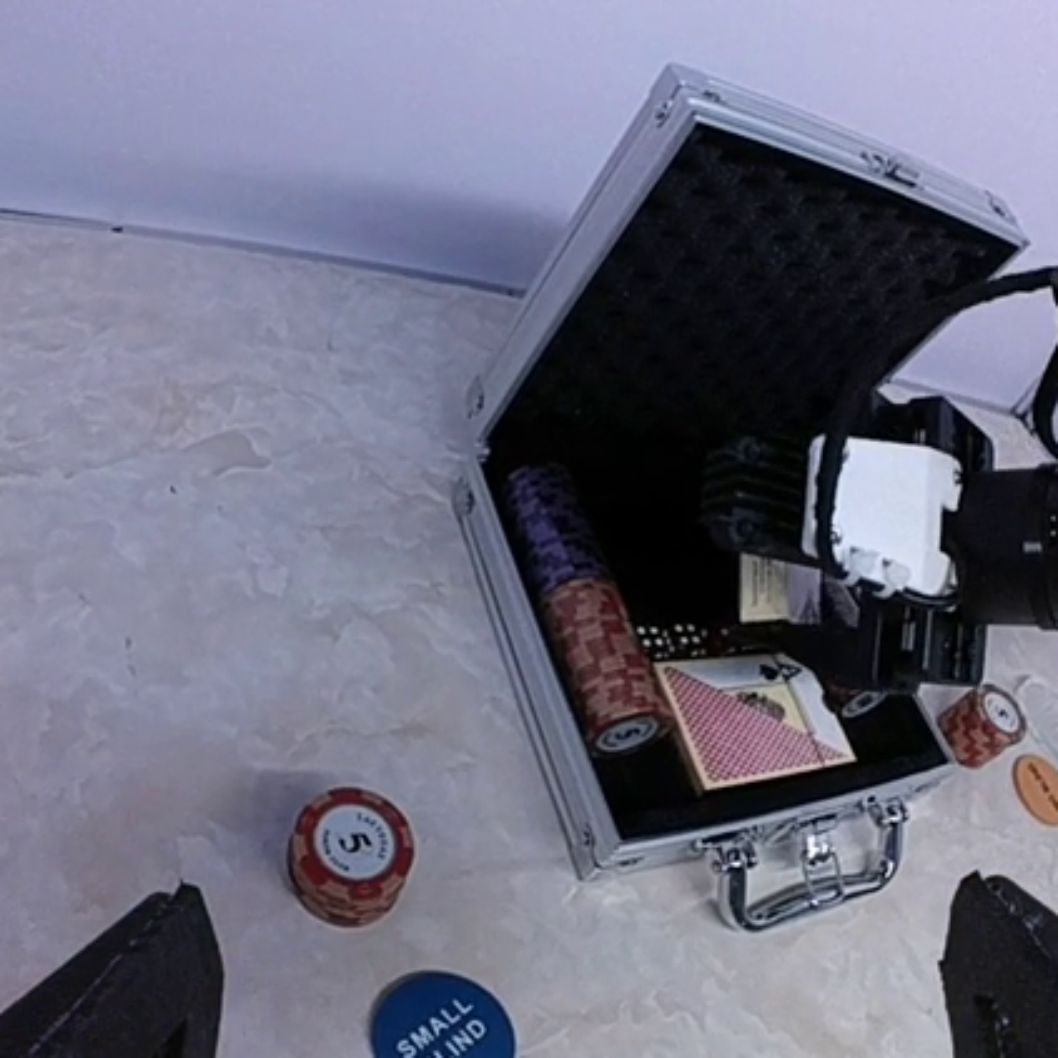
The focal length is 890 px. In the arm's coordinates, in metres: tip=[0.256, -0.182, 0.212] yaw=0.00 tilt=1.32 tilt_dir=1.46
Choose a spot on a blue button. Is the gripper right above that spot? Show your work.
Blue button: pixel (439, 1031)
Going straight down, the gripper lands: below the picture
Gap right in the picture ≈ 0.038 m
Gap up in the picture ≈ 0.040 m
Picture right, in the arm's axes = (cos(yaw), sin(yaw)) = (cos(0.00), sin(0.00)) = (1.000, 0.000)
Picture up, in the arm's axes = (-sin(yaw), cos(yaw)) = (0.000, 1.000)
Move = gap right × picture right + gap up × picture up = 0.038 × (1.000, 0.000) + 0.040 × (0.000, 1.000) = (0.038, 0.040) m
Goal = tip + move = (0.256, -0.182) + (0.038, 0.040) = (0.294, -0.142) m
Length of the move = √(0.038² + 0.040²) = 0.055 m
Lined up (within 0.02 m)? 0.055 ≥ 0.02, so no
